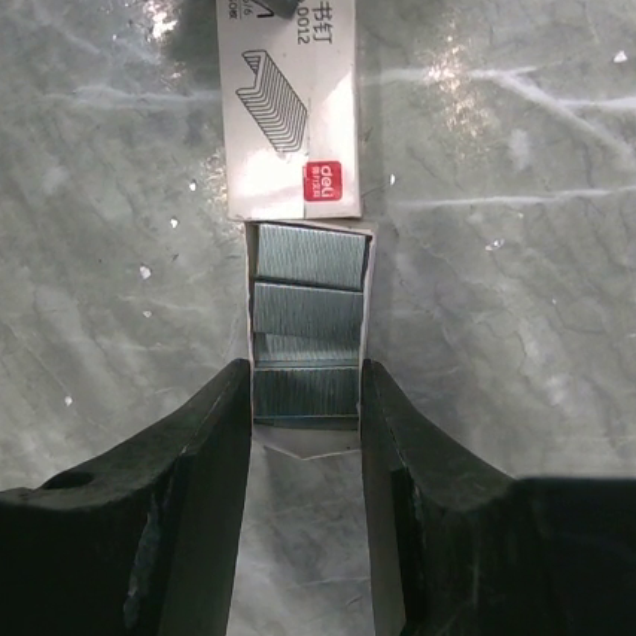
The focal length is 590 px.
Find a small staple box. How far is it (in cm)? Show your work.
Position in the image: (291, 100)
Edge pixels: (230, 215), (361, 206)
Apparent size = sqrt((361 - 230)**2 + (215 - 206)**2) = 131 px
Physical size ~ 3.2 cm
Depth = focal length * physical size / apparent size = 590 * 3.2 / 131 = 14.4 cm
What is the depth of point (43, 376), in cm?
16.5
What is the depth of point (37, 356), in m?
0.164
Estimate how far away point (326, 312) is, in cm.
14.2
